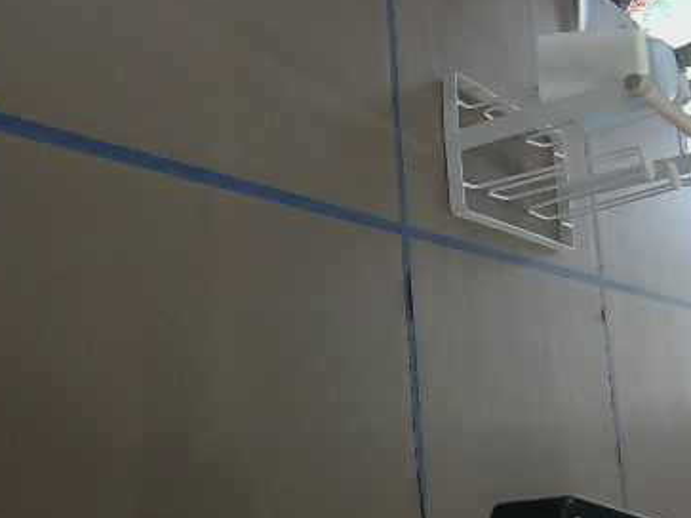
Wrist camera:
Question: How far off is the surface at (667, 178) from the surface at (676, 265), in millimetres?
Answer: The real-world distance between the surface at (676, 265) and the surface at (667, 178) is approximately 461 mm.

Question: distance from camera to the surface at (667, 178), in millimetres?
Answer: Relative to the camera, the surface at (667, 178) sits at a depth of 854 mm.

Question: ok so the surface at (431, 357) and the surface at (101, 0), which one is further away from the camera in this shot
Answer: Between the surface at (431, 357) and the surface at (101, 0), the more distant from the lens is the surface at (431, 357).

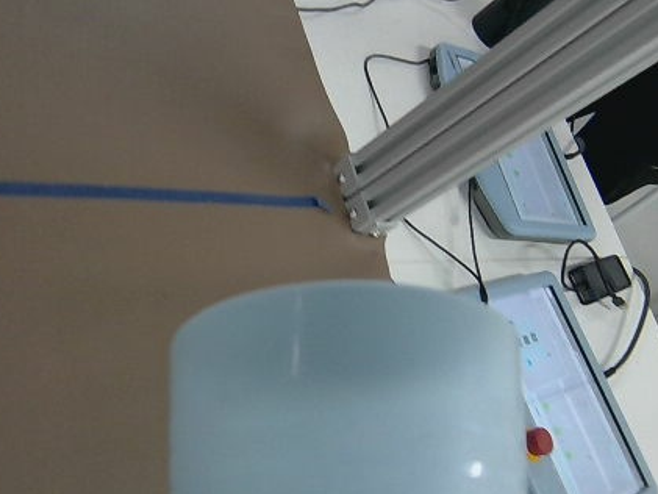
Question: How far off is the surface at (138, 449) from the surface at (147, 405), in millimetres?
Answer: The real-world distance between the surface at (147, 405) and the surface at (138, 449) is approximately 26 mm.

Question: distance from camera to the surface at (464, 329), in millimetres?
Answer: Relative to the camera, the surface at (464, 329) sits at a depth of 158 mm.

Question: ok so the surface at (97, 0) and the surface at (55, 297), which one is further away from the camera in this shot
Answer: Between the surface at (97, 0) and the surface at (55, 297), the more distant from the lens is the surface at (97, 0).

